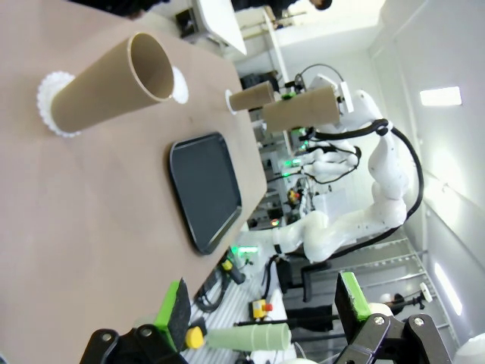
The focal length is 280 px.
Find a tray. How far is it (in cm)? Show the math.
Position in the image: (205, 189)
Edges: (192, 139), (220, 239)
Apparent span = sqrt((220 - 192)**2 + (239 - 139)**2) = 104 px
Real span ~ 26.1 cm
Depth = focal length * real span / apparent span = 280 * 26.1 / 104 = 70.3 cm
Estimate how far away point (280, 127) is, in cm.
60.0
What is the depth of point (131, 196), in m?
0.430
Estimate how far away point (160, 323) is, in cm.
9.6
